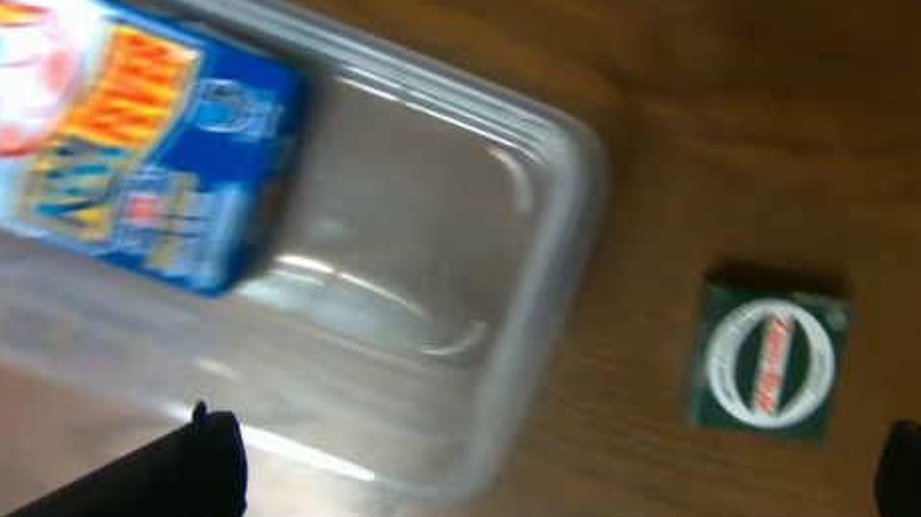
To be in line with the dark green Zam-Buk box near [773, 315], the fingertips should slide 3.6 inches right.
The distance separating the blue box near [117, 119] from the fingertips is 10.1 inches.
To line up with the container near [373, 347], the gripper must shift left.
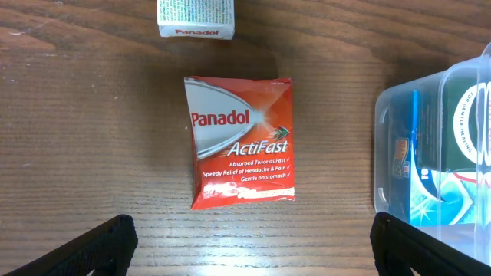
To be in line with the dark green Zam-Buk box near [459, 127], the fingertips should slide 5.3 inches right.
The distance separating the red packet near [239, 107] from the fingertips is 3.1 inches.
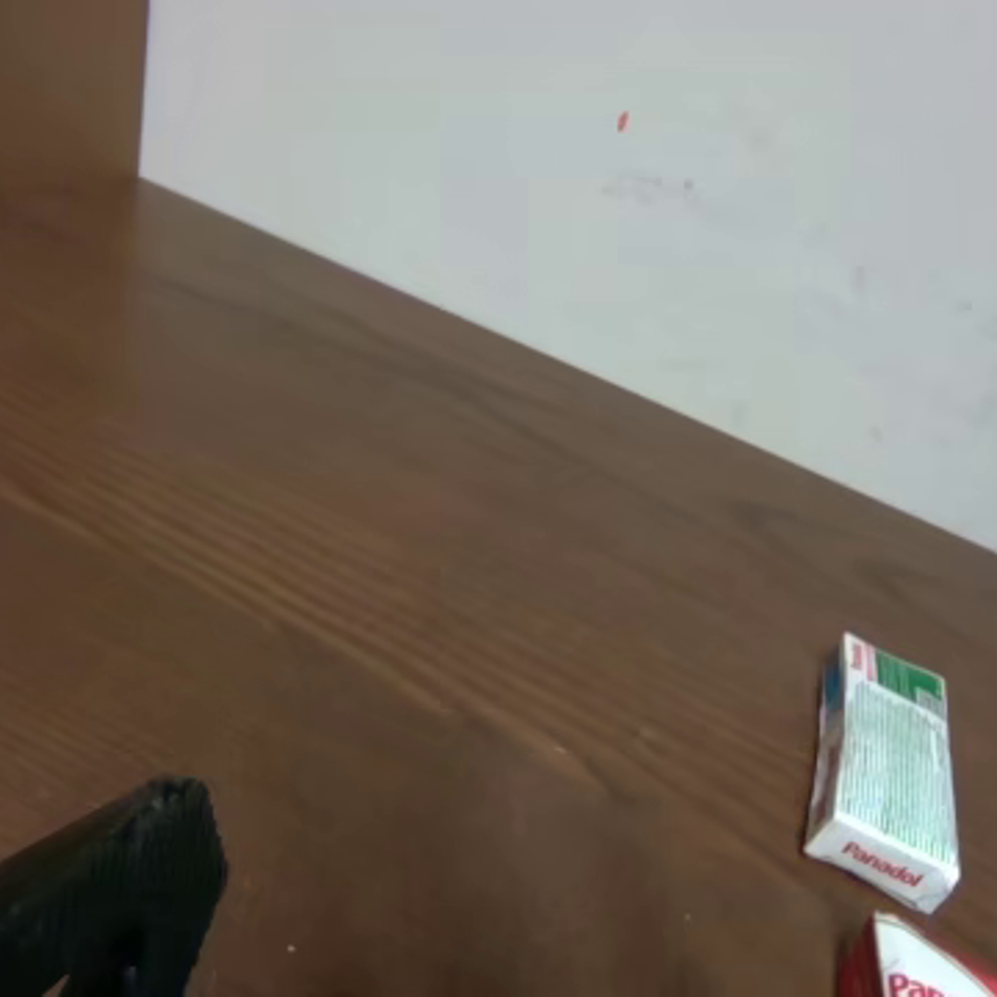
To be in line with the green-and-white box near [884, 793], the fingertips should slide 3.8 inches right.
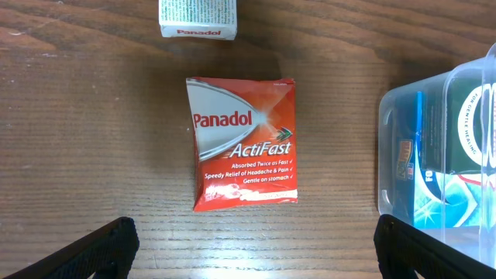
To be in line with the dark green Zam-Buk box near [463, 129], the fingertips should slide 5.3 inches right.
